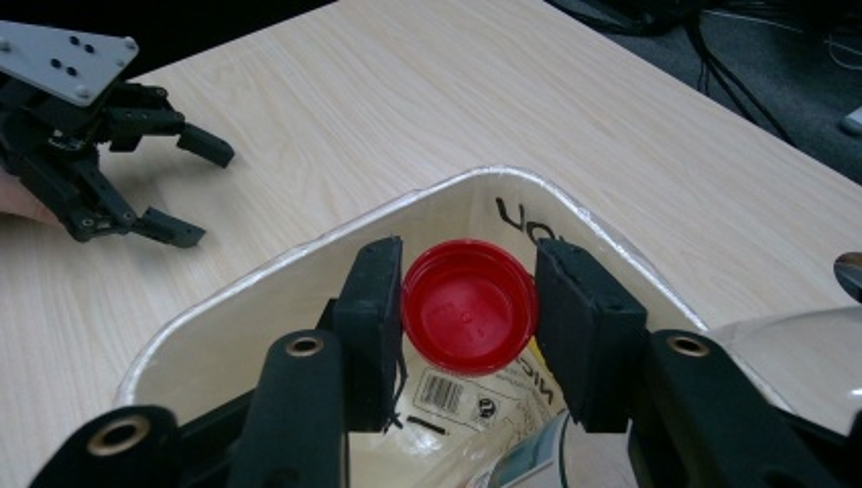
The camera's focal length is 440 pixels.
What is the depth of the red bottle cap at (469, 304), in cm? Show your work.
Real span ≈ 2.8 cm
Endpoints: (469, 240), (469, 375)
Apparent span = 375 - 240 = 135 px
Depth = focal length * real span / apparent span = 440 * 2.8 / 135 = 9.1 cm
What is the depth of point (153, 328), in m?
0.29
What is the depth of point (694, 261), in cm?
31.5
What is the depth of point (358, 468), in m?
0.24
